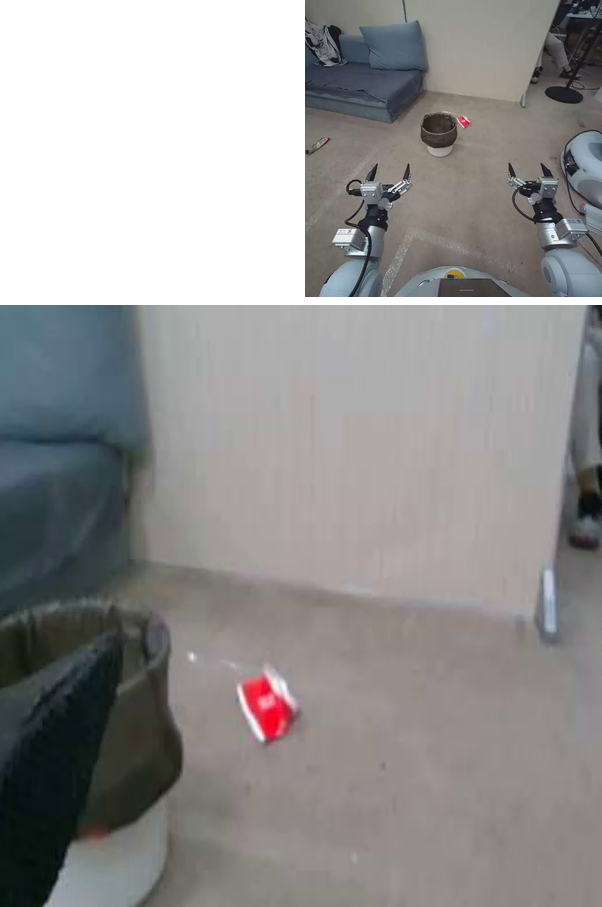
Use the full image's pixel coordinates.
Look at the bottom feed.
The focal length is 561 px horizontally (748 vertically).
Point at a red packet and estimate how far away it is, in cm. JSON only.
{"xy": [266, 702], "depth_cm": 108.0}
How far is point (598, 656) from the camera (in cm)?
134.6
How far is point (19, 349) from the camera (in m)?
1.43
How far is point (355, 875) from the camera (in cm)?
79.0
